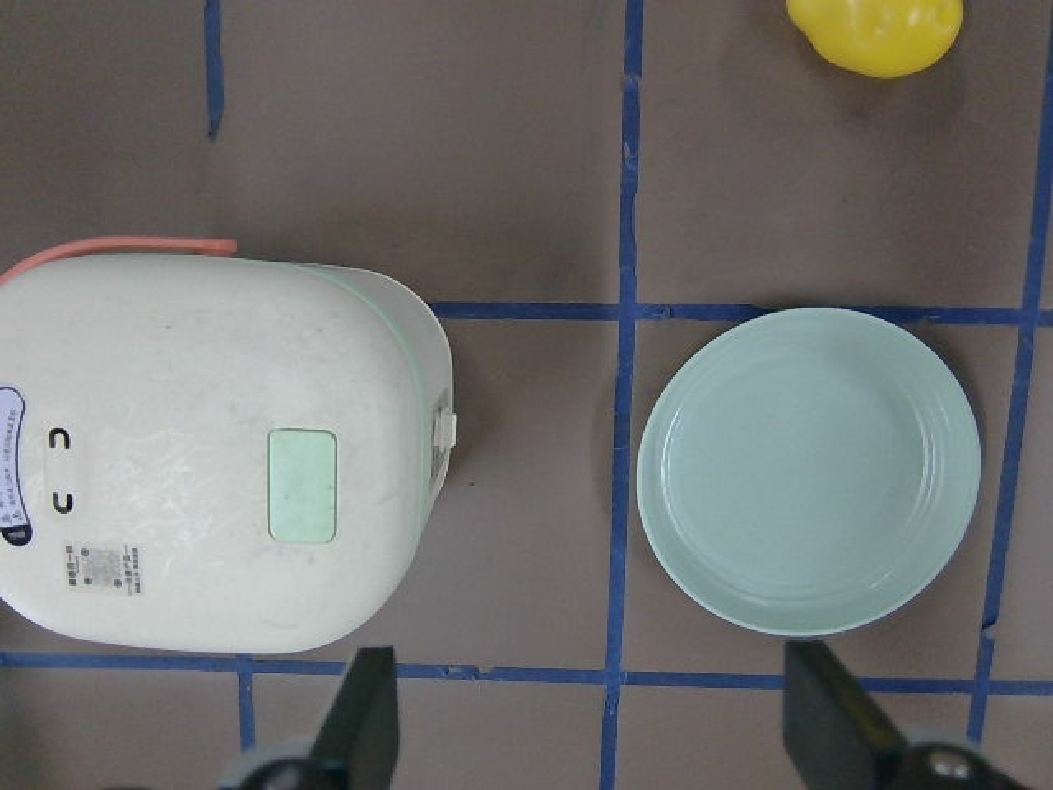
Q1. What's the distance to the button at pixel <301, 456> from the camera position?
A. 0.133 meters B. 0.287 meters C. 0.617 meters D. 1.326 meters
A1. B.

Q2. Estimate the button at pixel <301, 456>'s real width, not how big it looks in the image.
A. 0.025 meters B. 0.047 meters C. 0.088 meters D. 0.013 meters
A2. A.

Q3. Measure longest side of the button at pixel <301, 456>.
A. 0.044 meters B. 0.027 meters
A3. A.

